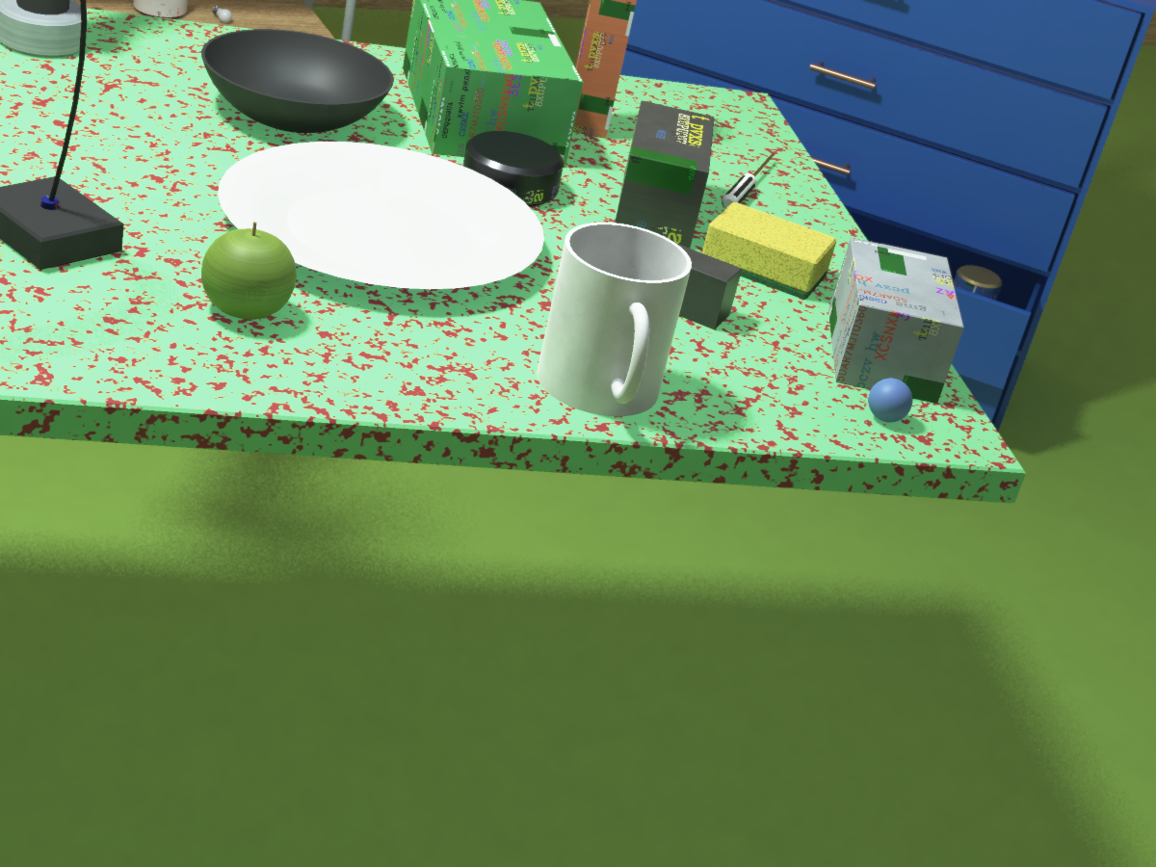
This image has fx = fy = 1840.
Compare the depth of the ball at column 890, row 400 and the box at column 489, row 73; which is closer to the camera?
Answer:
the ball
How much distance separates the camera from the surface at column 1121, row 429?
Answer:
3.20 m
camera to the screwdriver at column 743, row 186 distance pls
Answer:
1.65 m
what is the distance from camera to the surface at column 408, row 668 minus the distance to the surface at column 459, row 66
Answer:
0.69 m
Along the viewing direction, how far away is the surface at column 39, row 196?
Answer:
1.34 m
Work out how far the surface at column 404, row 781 is from the camera's viewpoint.
Answer:
2.09 m
Identify the one closer to the camera: the surface at column 480, row 687 or the surface at column 459, row 96.
Answer:
the surface at column 459, row 96
